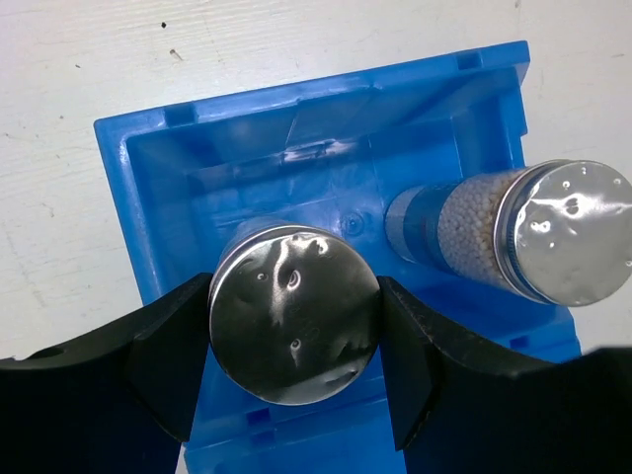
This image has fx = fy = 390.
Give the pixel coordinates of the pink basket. No pink basket visible.
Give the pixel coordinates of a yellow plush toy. No yellow plush toy visible.
Quick one: depth of the bin seen at column 148, row 178? Give it in cm. 18.4
